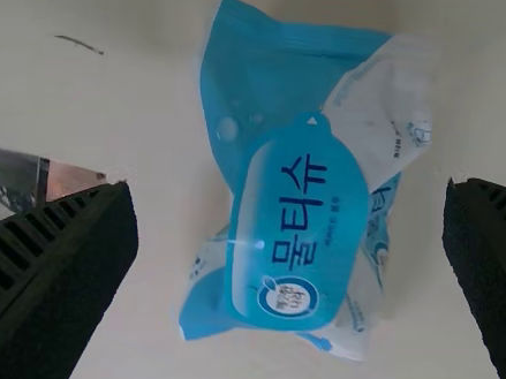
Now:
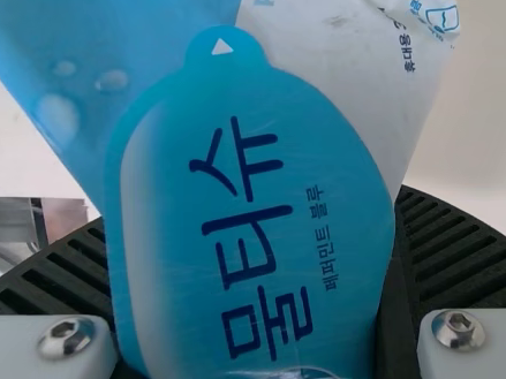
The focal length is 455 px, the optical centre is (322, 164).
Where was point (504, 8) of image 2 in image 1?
out of view
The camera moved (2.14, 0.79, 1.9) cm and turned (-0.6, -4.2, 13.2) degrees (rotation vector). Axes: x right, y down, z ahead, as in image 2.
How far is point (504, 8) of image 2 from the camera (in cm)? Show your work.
In image 1: out of view, so can't triangulate
Estimated depth: about 17.2 cm
